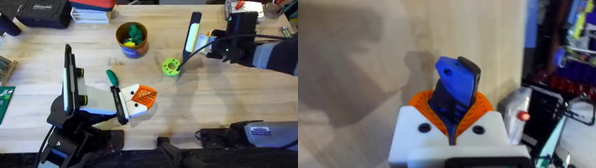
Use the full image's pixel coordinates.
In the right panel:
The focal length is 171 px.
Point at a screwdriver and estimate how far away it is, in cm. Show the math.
Pixel: (456, 88)
Endpoints: (432, 95), (472, 104)
Apparent span = sqrt((472 - 432)**2 + (104 - 95)**2) = 41 px
Real span ~ 4.1 cm
Distance from the camera = focal length * real span / apparent span = 171 * 4.1 / 41 = 17.1 cm
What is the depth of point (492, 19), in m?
0.293
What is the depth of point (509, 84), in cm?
44.7
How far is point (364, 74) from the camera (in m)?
0.165
